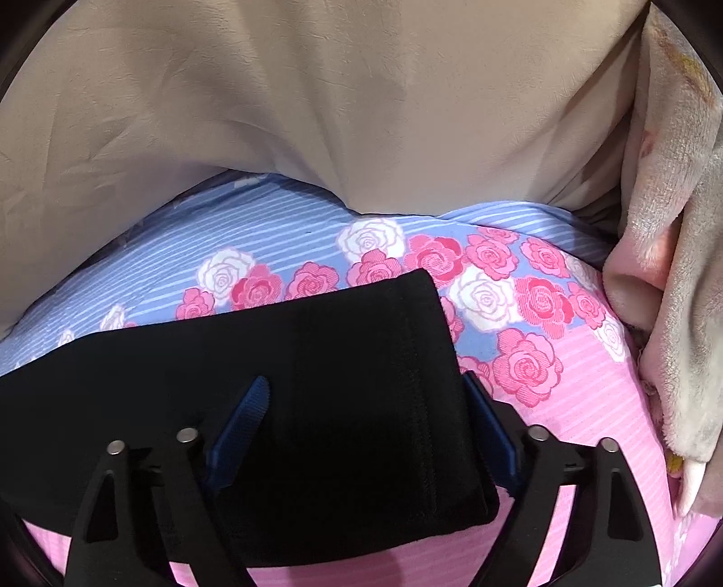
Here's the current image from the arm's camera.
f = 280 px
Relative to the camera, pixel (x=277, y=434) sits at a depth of 9.5 cm.
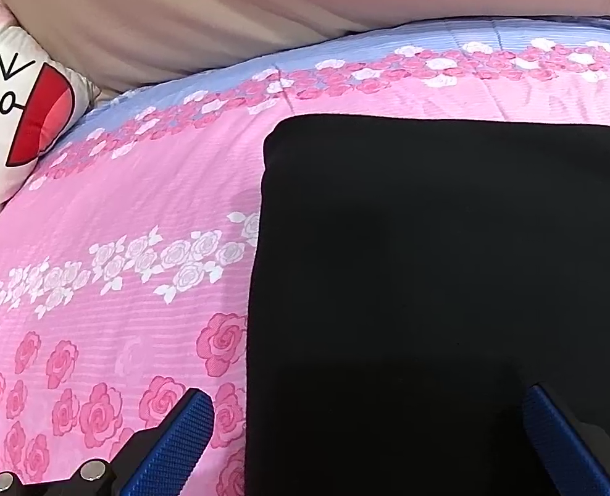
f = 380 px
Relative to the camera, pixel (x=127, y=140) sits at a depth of 46.4 cm.
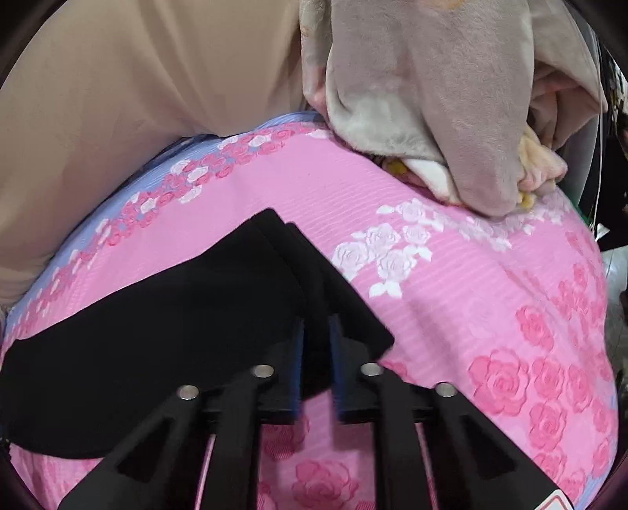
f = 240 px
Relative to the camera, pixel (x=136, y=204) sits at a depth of 32.4 cm.
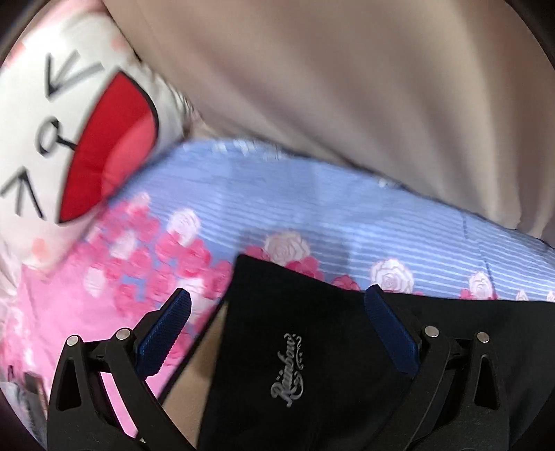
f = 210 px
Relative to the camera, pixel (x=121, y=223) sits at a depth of 20.1 cm.
